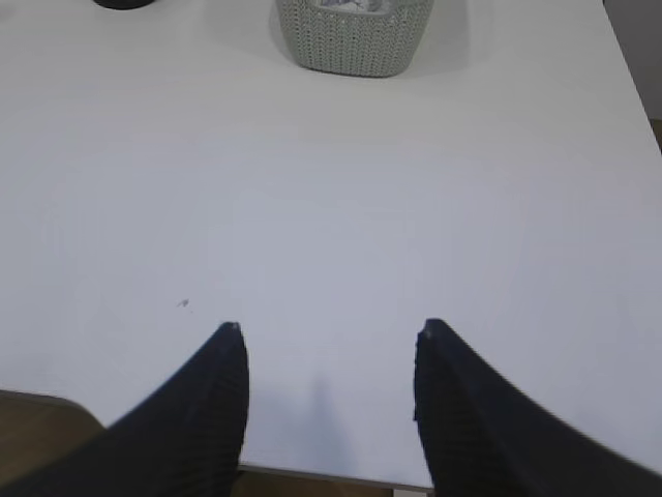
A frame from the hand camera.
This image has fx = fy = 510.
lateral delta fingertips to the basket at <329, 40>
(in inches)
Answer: right 0.3 in
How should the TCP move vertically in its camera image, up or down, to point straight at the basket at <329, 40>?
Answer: up
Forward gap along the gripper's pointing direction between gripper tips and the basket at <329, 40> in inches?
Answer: 15.8 in
